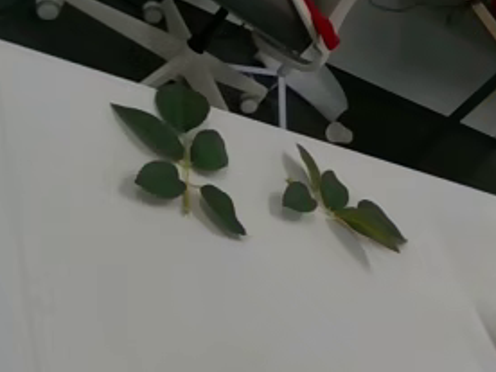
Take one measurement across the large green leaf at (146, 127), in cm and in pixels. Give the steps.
Physical size ~ 5.5 cm
Opposite edges: (120, 106), (182, 155)
Size in pixels = sqrt((182 - 120)**2 + (155 - 106)**2) = 79 px
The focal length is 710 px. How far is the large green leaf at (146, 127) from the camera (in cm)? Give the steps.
Depth = focal length * physical size / size in pixels = 710 * 5.5 / 79 = 49.4 cm
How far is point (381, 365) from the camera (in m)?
0.503
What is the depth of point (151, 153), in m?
0.487
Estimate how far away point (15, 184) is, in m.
0.387
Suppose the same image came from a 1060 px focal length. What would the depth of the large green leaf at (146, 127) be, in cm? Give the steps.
Depth = focal length * physical size / size in pixels = 1060 * 5.5 / 79 = 73.8 cm
